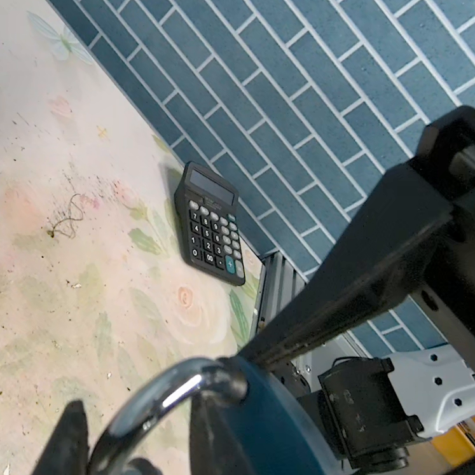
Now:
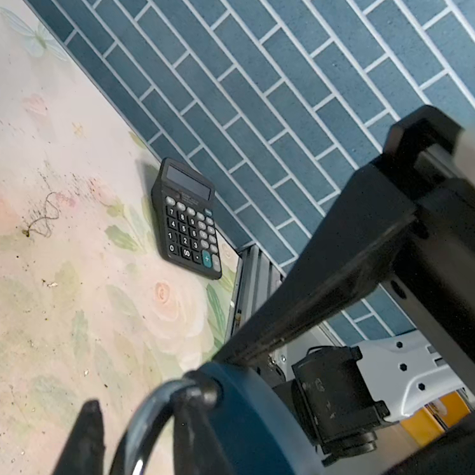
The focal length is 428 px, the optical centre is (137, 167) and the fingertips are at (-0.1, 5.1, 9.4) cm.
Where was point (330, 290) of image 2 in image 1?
[358, 294]
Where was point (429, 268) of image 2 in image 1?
[464, 276]
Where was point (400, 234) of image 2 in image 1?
[435, 235]
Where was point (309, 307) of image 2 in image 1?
[336, 310]
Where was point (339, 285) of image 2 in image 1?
[367, 290]
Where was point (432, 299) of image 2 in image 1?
[467, 310]
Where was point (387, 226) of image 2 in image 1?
[421, 226]
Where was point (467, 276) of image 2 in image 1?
out of view
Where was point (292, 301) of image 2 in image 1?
[318, 302]
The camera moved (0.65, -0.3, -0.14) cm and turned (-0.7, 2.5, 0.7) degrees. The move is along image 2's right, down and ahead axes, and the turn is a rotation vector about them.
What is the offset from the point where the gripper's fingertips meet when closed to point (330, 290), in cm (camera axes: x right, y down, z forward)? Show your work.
In image 1: (358, 294)
Lens distortion: small
With the camera's turn undone = (358, 294) rotated by (0.7, -2.5, -0.7) degrees = (336, 283)
Shift in y = 283 − 290 = -7 px, too small to triangulate
Estimated depth ≈ 13.1 cm
Right of the camera ≈ 5.9 cm
Down from the camera ≈ 3.5 cm
From the fingertips = (right, down, depth) − fingertips = (5.9, 3.5, 13.1) − (-0.1, 5.1, 9.4) = (6.0, -1.6, 3.7) cm
Would closing now pinch that exact spot? no
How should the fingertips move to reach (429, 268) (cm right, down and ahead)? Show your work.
In image 1: (464, 276)
Lens distortion: small
With the camera's turn undone = (464, 276) rotated by (0.7, -2.5, -0.7) degrees = (436, 263)
Shift in x = 436 − 429 = 7 px, too small to triangulate
Estimated depth ≈ 13.5 cm
Right of the camera ≈ 9.3 cm
Down from the camera ≈ 3.0 cm
From the fingertips = (right, down, depth) − fingertips = (9.3, 3.0, 13.5) − (-0.1, 5.1, 9.4) = (9.4, -2.1, 4.1) cm
Would closing now pinch that exact spot? no
